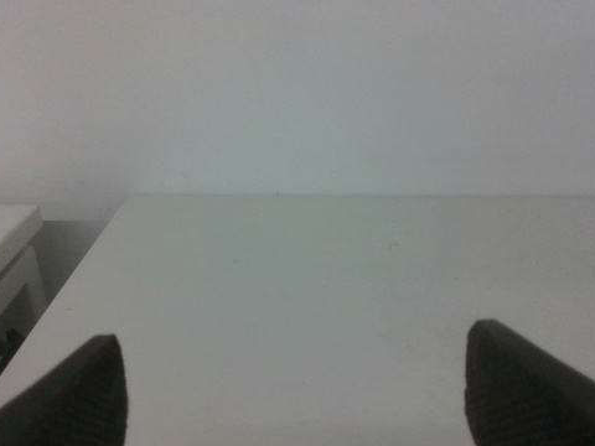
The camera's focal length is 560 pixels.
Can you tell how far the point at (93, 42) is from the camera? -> It's 56.6 cm away.
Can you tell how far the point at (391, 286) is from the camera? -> It's 45.8 cm away.
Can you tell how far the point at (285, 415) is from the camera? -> It's 33.2 cm away.
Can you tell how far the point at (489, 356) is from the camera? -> It's 10.8 cm away.
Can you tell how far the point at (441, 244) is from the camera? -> It's 52.7 cm away.
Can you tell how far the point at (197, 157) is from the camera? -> It's 61.8 cm away.
